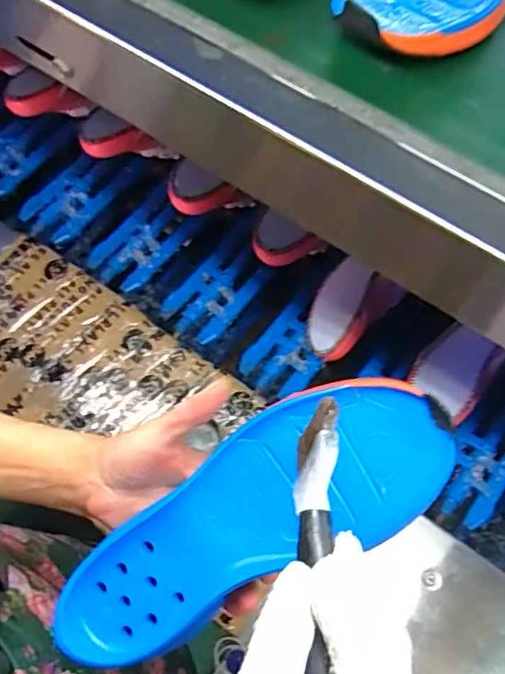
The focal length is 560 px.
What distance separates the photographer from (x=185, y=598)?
0.32 m

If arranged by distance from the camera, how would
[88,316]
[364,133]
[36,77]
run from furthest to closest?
[36,77] > [88,316] > [364,133]

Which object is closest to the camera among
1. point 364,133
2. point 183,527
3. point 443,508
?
point 183,527

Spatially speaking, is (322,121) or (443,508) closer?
(322,121)

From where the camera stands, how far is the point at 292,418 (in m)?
0.33

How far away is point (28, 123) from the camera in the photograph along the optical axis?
943 mm

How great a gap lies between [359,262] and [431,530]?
13.64 inches

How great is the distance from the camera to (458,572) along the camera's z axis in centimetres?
59.7

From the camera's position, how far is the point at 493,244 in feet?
1.09

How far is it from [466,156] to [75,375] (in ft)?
1.74

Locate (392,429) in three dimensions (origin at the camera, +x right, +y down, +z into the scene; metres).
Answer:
(0.078, 0.054, 0.306)

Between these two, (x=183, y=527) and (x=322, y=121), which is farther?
(x=322, y=121)

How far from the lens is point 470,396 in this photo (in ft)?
2.21

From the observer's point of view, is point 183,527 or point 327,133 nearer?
point 183,527

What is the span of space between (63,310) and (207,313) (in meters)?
0.19

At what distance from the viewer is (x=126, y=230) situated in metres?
0.87

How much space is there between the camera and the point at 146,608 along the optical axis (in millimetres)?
327

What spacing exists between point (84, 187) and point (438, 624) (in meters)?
0.78

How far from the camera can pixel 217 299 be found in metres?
0.80

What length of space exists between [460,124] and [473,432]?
0.43m

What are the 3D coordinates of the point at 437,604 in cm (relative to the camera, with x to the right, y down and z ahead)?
(20.6, 30.0, 58.1)

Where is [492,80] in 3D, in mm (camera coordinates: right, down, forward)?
(161, -164, 399)

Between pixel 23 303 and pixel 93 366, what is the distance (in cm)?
14.1
